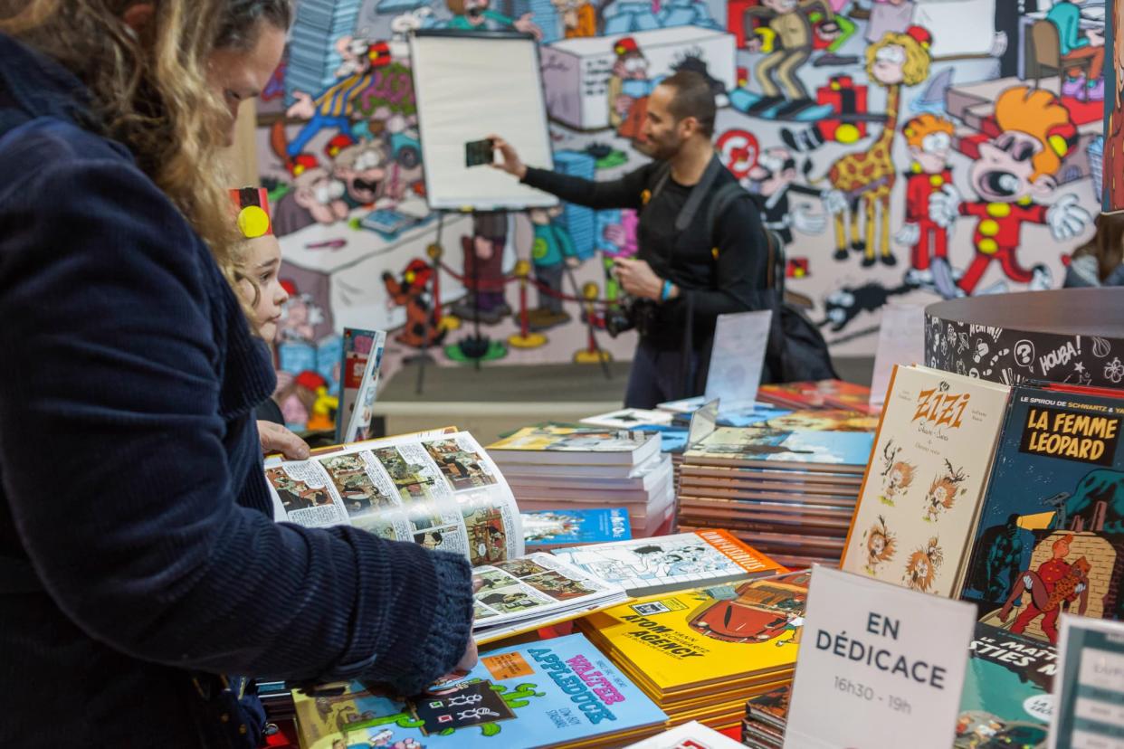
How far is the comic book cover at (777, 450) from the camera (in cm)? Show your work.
Opposite edges: (690, 446), (870, 453)
Actual size ≈ 27.1 cm
Size in pixels = √((870 − 690)² + (453 − 446)²) = 180 px
Focal length ≈ 1020 px
Distance = focal length × actual size ÷ size in pixels = 1020 × 27.1 ÷ 180 = 153.6 cm
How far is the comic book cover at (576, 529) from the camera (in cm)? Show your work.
Opposite edges: (523, 531), (630, 524)
Actual size ≈ 15.8 cm
Size in pixels = √((630 − 523)² + (531 − 524)²) = 107 px
Distance = focal length × actual size ÷ size in pixels = 1020 × 15.8 ÷ 107 = 150.6 cm
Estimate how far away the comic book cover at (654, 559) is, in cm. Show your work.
Opposite edges: (555, 552), (782, 570)
Actual size ≈ 29.8 cm
Size in pixels = √((782 − 555)² + (570 − 552)²) = 228 px
Distance = focal length × actual size ÷ size in pixels = 1020 × 29.8 ÷ 228 = 133.3 cm
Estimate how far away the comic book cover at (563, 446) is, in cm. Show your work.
Opposite edges: (487, 446), (660, 448)
Actual size ≈ 27.2 cm
Size in pixels = √((660 − 487)² + (448 − 446)²) = 173 px
Distance = focal length × actual size ÷ size in pixels = 1020 × 27.2 ÷ 173 = 160.4 cm
